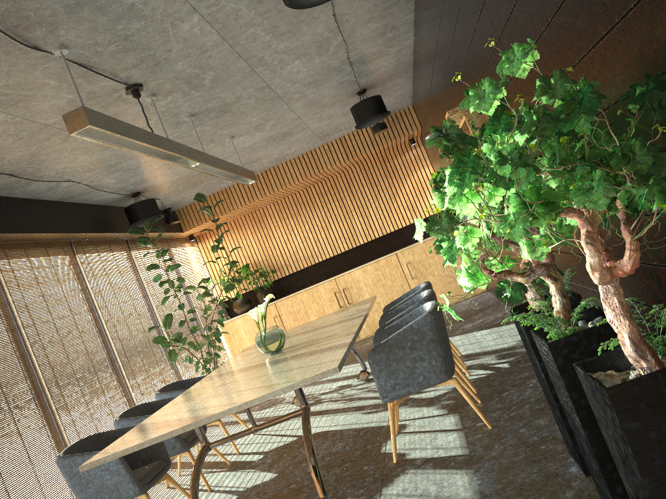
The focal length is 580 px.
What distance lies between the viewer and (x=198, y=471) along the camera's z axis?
4084 millimetres

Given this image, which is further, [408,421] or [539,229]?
[408,421]

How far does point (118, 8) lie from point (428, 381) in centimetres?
324

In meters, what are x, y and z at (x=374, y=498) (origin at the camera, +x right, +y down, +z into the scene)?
(0.27, 1.61, 3.74)

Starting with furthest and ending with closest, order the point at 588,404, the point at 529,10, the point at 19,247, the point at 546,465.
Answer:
1. the point at 19,247
2. the point at 546,465
3. the point at 529,10
4. the point at 588,404

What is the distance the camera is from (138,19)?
3.81 meters

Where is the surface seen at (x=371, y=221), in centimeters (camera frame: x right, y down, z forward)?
(75, -55, 1116)

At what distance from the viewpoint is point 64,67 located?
4.02 metres

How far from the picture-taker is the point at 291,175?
406 inches

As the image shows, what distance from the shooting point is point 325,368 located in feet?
11.7

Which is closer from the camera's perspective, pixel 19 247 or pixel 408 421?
pixel 408 421

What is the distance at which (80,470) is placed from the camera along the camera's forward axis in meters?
3.69

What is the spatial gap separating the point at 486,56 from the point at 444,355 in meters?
2.06

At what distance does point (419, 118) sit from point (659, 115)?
26.6ft

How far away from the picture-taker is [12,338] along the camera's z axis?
574 centimetres

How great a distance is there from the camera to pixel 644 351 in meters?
1.73

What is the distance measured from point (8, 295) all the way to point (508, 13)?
5464 millimetres

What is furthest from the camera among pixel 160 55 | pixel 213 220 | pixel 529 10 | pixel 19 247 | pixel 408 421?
pixel 213 220

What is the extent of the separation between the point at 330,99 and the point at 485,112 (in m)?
6.04

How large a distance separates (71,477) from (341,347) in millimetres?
2409

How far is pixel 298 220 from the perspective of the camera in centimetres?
1134

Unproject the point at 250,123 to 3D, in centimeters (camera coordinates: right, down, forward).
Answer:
(-101, -156, 710)
